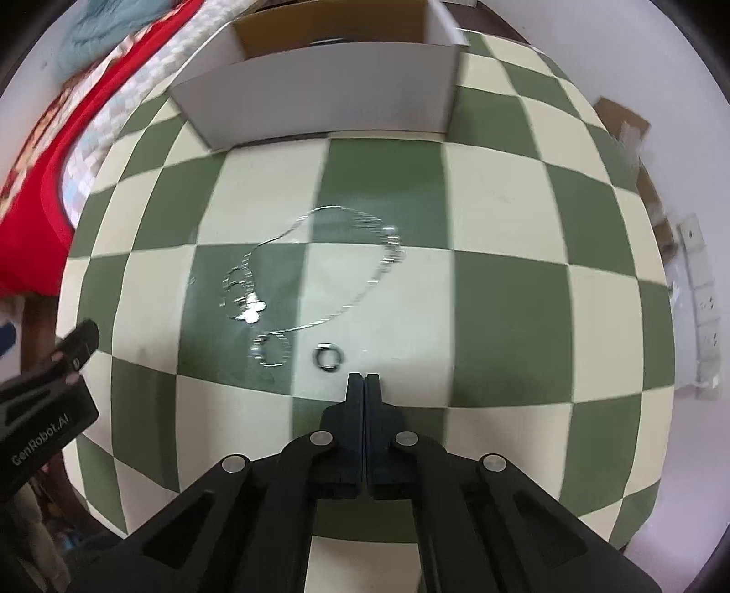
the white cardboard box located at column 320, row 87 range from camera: 0.123 m
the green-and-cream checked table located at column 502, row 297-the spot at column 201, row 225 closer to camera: the green-and-cream checked table located at column 502, row 297
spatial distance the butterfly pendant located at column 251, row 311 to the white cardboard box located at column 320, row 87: 0.134 m
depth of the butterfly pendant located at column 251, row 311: 0.140 m
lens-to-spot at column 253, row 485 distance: 0.062 m
